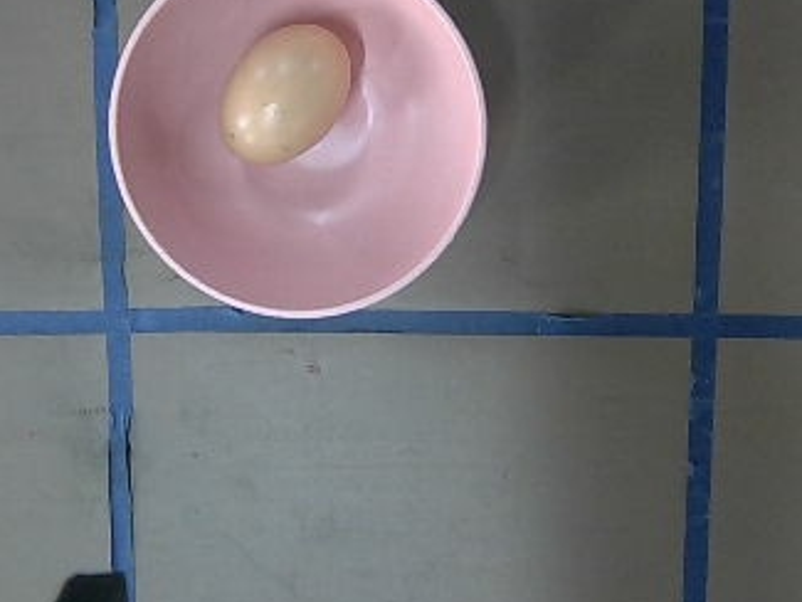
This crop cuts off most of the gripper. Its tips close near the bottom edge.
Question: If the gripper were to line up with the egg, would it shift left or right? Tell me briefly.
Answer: Pretty sure it's left.

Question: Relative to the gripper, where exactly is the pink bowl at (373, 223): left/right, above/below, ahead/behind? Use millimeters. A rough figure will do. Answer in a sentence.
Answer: Head 15 millimetres to the left, 13 millimetres up and 285 millimetres forward.

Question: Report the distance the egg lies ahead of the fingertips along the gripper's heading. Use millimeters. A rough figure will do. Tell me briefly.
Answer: Approximately 272 millimetres.

